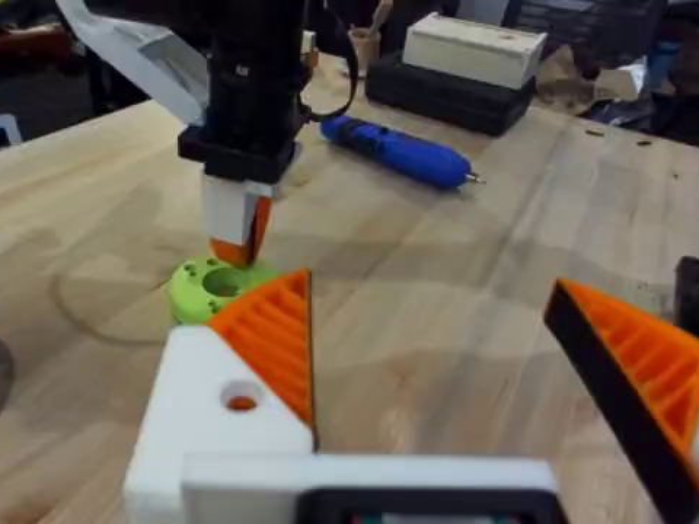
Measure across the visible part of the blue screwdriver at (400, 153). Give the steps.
Real span ≈ 4.3 cm
Endpoints: (395, 169), (407, 135)
Span in the image = √((407 − 395)² + (169 − 135)²) = 36 px
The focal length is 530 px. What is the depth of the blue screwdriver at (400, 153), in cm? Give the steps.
Depth = focal length × real span ÷ span in the image = 530 × 4.3 ÷ 36 = 63.3 cm
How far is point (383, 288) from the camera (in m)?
0.465
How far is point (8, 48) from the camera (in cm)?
132.7
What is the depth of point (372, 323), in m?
0.427
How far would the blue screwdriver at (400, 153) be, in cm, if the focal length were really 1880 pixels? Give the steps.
Depth = focal length × real span ÷ span in the image = 1880 × 4.3 ÷ 36 = 224.6 cm
